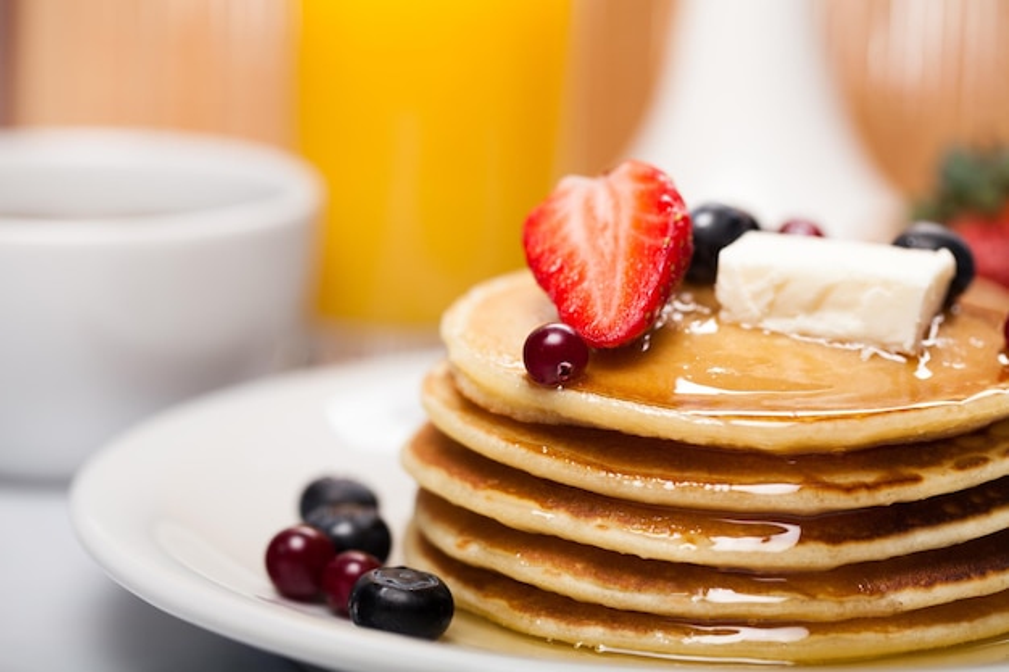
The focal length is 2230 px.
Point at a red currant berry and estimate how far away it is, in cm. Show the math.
Location: (298, 561)
Edge pixels: (290, 598), (305, 526)
Span in the image = √((305 - 290)² + (598 - 526)²) = 74 px
True span ≈ 1.0 cm
Distance from the camera = focal length · true span / span in the image = 2230 · 1.0 / 74 = 30.1 cm
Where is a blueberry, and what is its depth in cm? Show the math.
Location: (402, 601)
Edge pixels: (350, 593), (453, 609)
Span in the image = √((453 - 350)² + (609 - 593)²) = 104 px
True span ≈ 1.4 cm
Distance from the camera = focal length · true span / span in the image = 2230 · 1.4 / 104 = 30.0 cm
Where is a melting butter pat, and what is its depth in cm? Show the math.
Location: (834, 287)
Edge pixels: (718, 277), (943, 300)
Span in the image = √((943 - 718)² + (300 - 277)²) = 226 px
True span ≈ 3.1 cm
Distance from the camera = focal length · true span / span in the image = 2230 · 3.1 / 226 = 30.6 cm
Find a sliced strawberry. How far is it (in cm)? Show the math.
Location: (610, 250)
Edge pixels: (585, 340), (637, 161)
Span in the image = √((637 - 585)² + (340 - 161)²) = 186 px
True span ≈ 2.6 cm
Distance from the camera = focal length · true span / span in the image = 2230 · 2.6 / 186 = 31.2 cm
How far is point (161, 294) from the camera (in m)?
0.401
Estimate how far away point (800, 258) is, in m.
0.310
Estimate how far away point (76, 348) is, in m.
0.398
